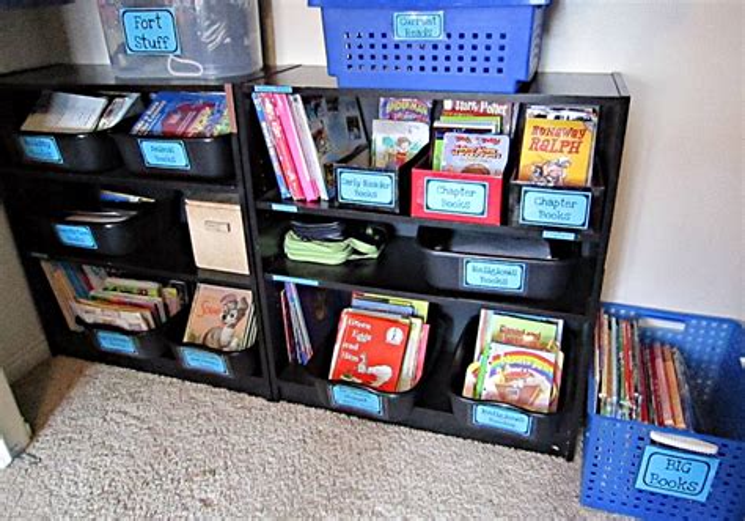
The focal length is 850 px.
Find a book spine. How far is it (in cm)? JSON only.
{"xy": [271, 148], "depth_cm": 173.4}
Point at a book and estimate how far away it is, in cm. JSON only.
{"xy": [558, 147], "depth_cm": 160.8}
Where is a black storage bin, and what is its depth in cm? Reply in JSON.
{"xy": [491, 268], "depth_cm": 167.6}
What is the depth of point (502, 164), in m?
1.65
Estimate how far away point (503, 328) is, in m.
1.84
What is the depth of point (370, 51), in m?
1.57
